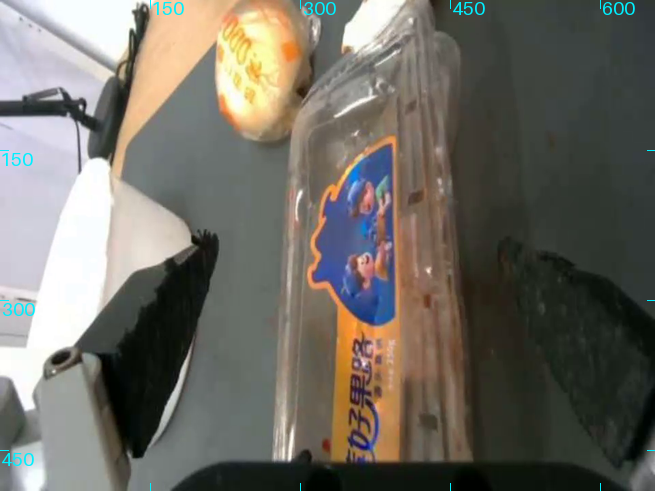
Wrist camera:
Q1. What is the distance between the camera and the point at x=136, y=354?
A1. 7.4 centimeters

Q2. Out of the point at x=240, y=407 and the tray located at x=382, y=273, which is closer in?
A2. the tray located at x=382, y=273

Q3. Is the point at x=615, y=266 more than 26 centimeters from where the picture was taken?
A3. no

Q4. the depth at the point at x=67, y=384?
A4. 6.2 centimeters

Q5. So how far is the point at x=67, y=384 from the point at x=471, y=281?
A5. 14.5 centimeters

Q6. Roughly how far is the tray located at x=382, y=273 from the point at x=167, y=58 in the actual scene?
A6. 52.7 centimeters

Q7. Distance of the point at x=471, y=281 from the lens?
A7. 15.1 centimeters

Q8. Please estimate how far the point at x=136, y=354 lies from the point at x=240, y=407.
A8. 17.7 centimeters

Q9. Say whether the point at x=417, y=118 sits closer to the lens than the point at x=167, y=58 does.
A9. yes

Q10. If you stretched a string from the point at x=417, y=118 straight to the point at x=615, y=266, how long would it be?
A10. 8.6 centimeters

